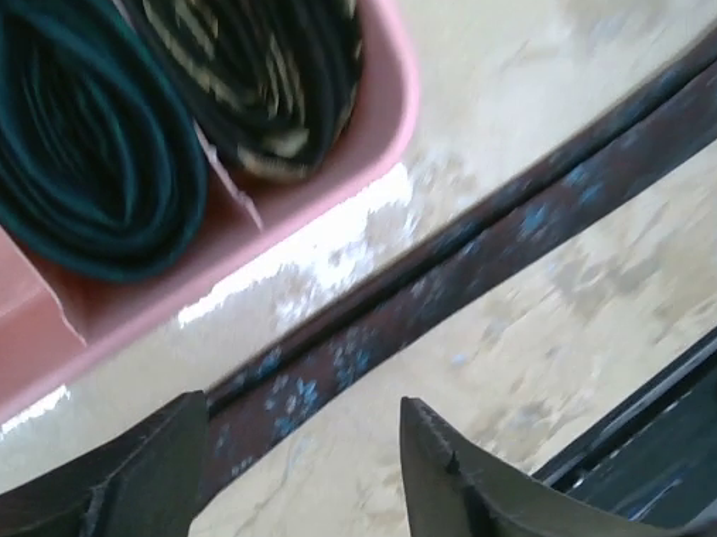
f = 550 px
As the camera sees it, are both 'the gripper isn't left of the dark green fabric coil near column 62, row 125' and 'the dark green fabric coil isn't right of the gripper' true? yes
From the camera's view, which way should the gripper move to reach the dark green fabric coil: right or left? left
